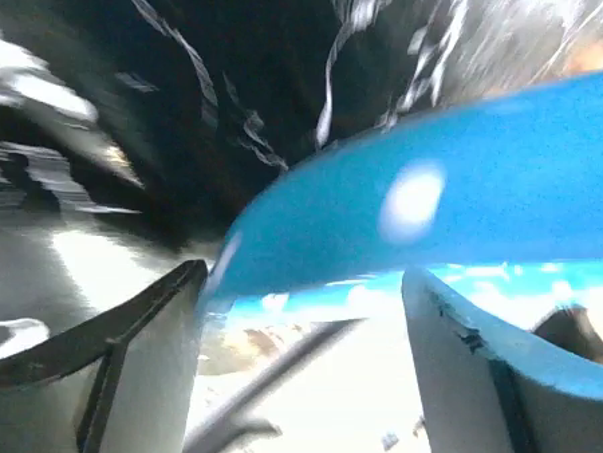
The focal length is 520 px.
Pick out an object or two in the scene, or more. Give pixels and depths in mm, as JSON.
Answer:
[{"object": "blue plate", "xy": [525, 190], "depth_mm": 113}]

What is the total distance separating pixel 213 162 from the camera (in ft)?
0.424

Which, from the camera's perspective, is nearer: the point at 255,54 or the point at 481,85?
the point at 255,54

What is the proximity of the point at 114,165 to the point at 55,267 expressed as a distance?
0.106 ft

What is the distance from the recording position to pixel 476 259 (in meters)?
0.117

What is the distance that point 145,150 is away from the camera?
0.114 meters

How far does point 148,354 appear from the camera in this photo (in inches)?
3.80

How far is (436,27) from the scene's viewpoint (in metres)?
0.139

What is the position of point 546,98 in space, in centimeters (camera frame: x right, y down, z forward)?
(5.7, -3.0, 12.0)

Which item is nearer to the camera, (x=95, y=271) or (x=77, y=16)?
(x=77, y=16)

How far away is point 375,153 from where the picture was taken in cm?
12.9

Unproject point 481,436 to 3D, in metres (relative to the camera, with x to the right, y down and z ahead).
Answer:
(0.029, 0.034, 0.085)

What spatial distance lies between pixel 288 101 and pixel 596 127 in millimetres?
70

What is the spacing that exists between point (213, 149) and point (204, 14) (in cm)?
3.6

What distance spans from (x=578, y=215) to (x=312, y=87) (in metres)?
0.068

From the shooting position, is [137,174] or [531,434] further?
[137,174]

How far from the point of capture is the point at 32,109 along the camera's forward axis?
3.60 inches

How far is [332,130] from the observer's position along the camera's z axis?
14.7 cm
